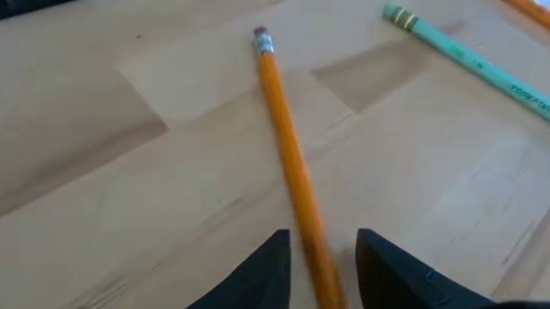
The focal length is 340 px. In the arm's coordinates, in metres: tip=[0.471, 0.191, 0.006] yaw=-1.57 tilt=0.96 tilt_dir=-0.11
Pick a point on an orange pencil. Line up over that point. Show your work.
Orange pencil: at (330, 293)
Going straight down, the gripper lands at: (318, 247)
Offset right in the image ≈ 0.004 m
Offset up in the image ≈ -0.014 m
Image right, in the arm's axes = (cos(yaw), sin(yaw)) = (cos(-1.57), sin(-1.57)) = (0.001, -1.000)
Image up, in the arm's axes = (-sin(yaw), cos(yaw)) = (1.000, 0.001)
Move = offset right × image right + offset up × image up = 0.004 × (0.001, -1.000) + (-0.014) × (1.000, 0.001) = (-0.014, -0.004) m
New position = tip + move = (0.471, 0.191) + (-0.014, -0.004) = (0.457, 0.187) m
Distance to move = √((-0.014)² + (-0.004)²) = 0.015 m
Lined up to begin with (within 0.02 m)? 0.015 < 0.02, so yes
